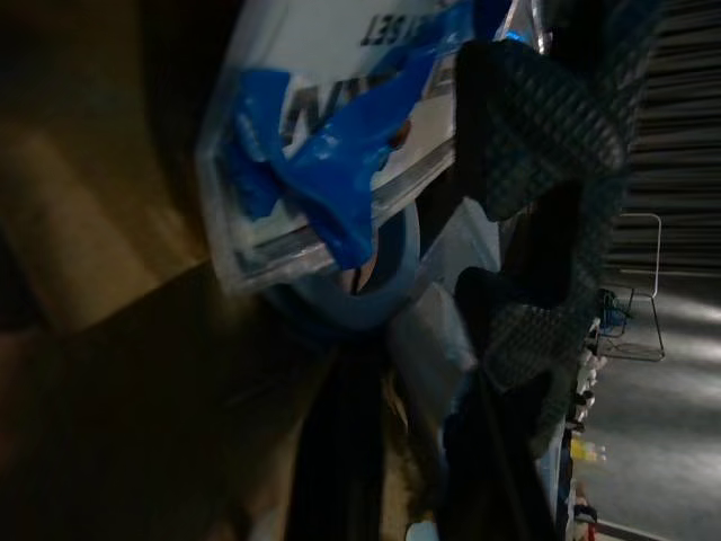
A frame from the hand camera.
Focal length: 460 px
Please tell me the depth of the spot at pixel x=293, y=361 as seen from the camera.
7.5 centimetres
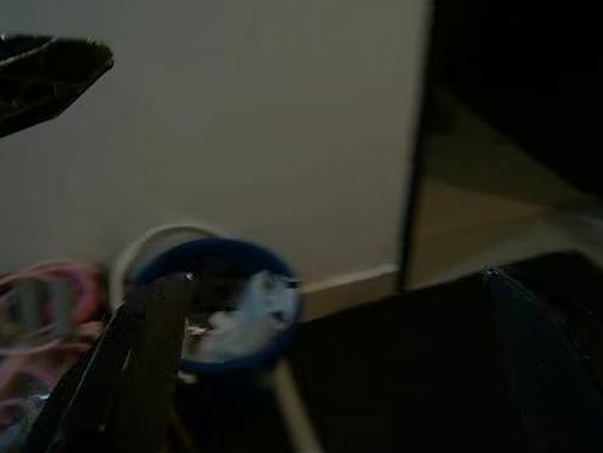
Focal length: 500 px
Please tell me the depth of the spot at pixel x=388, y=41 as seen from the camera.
84.2 centimetres
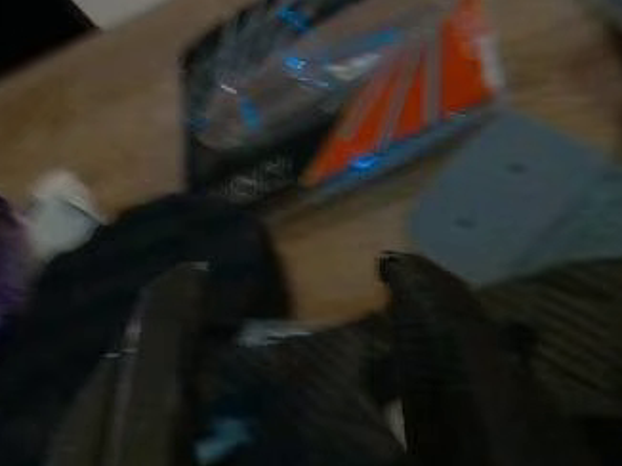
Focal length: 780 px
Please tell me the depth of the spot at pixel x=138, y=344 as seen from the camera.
8.6 centimetres
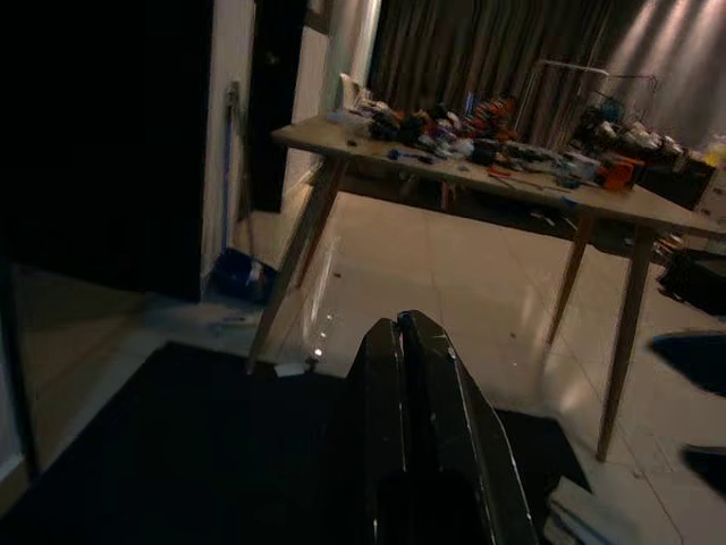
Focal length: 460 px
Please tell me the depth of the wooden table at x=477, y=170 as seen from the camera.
111.7 centimetres
